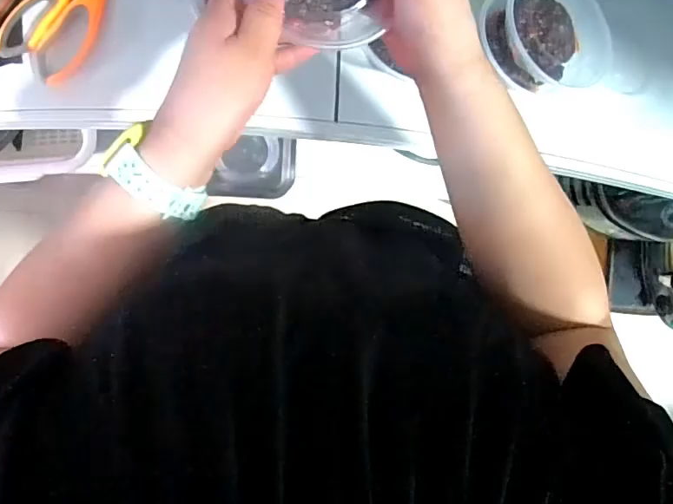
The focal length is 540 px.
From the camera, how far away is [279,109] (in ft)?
1.527

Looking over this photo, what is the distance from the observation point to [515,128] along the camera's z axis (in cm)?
33.0

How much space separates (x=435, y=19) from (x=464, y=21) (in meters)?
0.020

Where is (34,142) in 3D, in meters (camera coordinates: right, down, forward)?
(-0.514, -0.199, 0.805)

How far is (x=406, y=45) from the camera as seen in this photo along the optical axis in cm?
32.7

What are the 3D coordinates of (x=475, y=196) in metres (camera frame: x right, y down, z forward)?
(0.096, -0.038, 0.357)

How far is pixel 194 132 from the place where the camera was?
0.987 feet

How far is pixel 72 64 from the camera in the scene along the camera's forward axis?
16.66 inches

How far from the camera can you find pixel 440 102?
0.338 meters

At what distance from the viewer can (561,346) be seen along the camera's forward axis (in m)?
0.330

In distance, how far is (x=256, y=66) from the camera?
29.8 centimetres

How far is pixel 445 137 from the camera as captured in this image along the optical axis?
35.4 cm

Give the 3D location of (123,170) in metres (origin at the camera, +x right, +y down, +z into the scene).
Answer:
(-0.127, -0.051, 0.303)
